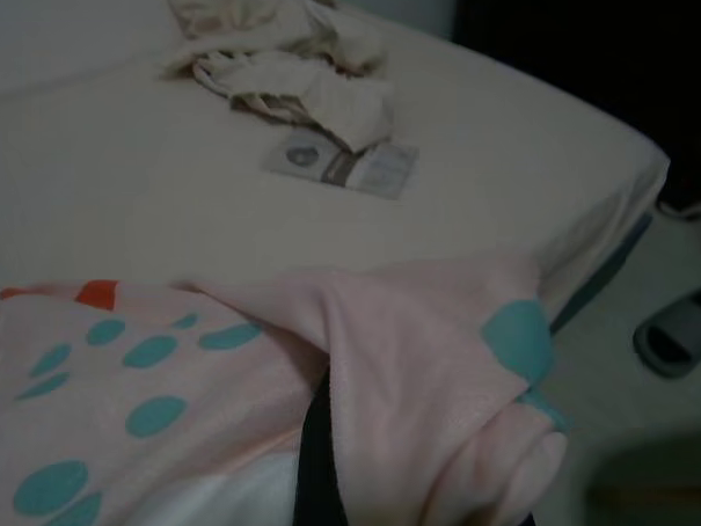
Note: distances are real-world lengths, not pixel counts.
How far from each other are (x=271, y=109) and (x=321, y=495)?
775 millimetres

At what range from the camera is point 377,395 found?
10.5 cm

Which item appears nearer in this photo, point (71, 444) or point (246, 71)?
point (71, 444)

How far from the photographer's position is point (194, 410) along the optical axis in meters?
0.130

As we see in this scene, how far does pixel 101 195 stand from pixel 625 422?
102.9 centimetres

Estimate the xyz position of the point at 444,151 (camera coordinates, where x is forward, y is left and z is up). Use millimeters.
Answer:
(767, -152, 183)

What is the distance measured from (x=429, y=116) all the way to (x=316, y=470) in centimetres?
81.6

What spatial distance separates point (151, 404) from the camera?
5.39 inches

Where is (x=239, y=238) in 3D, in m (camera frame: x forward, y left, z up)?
(0.602, 0.143, 0.032)

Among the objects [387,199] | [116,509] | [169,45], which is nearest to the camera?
[116,509]

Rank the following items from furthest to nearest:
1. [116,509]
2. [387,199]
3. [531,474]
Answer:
[387,199], [116,509], [531,474]

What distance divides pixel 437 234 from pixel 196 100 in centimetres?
52.2

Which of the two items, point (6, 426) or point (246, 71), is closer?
point (6, 426)

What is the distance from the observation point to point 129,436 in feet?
0.436

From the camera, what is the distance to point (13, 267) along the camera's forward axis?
0.558 metres

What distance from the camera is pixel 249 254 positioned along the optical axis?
22.97 inches

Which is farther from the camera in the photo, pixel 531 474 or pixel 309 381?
pixel 309 381

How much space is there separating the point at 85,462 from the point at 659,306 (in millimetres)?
1293

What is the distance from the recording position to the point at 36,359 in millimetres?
175

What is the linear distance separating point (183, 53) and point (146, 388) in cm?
91.3

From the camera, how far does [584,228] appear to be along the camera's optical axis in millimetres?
703

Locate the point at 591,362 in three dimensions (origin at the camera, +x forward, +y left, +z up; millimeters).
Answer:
(1035, -526, -216)

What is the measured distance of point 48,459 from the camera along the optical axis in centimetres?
13.7
